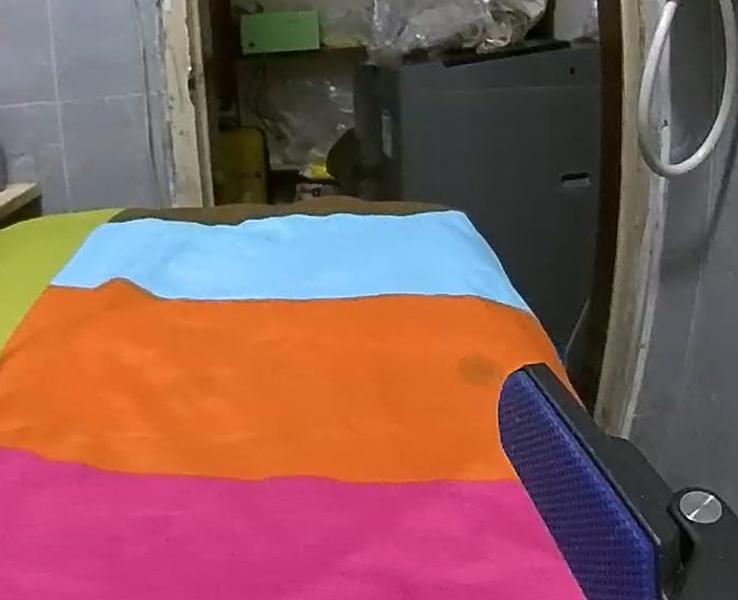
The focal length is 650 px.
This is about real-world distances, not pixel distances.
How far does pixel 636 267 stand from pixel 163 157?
772mm

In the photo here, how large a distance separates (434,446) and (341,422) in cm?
4.9

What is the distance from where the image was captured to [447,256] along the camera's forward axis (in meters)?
0.513

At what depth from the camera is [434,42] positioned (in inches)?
51.16

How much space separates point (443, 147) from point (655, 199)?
458mm

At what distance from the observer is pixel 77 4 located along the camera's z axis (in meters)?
0.764

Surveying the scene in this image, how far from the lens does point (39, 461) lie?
276mm

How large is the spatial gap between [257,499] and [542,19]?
65.39 inches

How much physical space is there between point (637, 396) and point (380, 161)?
75.1 cm

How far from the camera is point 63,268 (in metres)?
0.479

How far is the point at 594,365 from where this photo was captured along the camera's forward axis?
1.171 meters

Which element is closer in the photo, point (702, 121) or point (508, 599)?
point (508, 599)

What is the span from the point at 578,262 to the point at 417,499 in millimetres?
1246

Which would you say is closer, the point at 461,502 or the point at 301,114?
the point at 461,502

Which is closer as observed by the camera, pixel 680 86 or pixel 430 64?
pixel 680 86

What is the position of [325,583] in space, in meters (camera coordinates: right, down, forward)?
(-0.011, 0.103, 0.219)

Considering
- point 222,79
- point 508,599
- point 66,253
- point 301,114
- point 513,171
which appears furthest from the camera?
point 301,114

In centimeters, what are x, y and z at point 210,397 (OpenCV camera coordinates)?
(-8.4, 5.4, 34.2)

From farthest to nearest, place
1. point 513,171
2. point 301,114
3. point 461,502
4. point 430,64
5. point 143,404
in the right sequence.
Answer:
1. point 301,114
2. point 513,171
3. point 430,64
4. point 143,404
5. point 461,502

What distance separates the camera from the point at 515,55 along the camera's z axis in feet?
3.992

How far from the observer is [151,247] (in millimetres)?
515

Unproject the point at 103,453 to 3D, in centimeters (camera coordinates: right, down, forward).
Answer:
(-12.4, 7.9, 29.0)

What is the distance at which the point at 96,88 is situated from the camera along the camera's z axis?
81.4cm
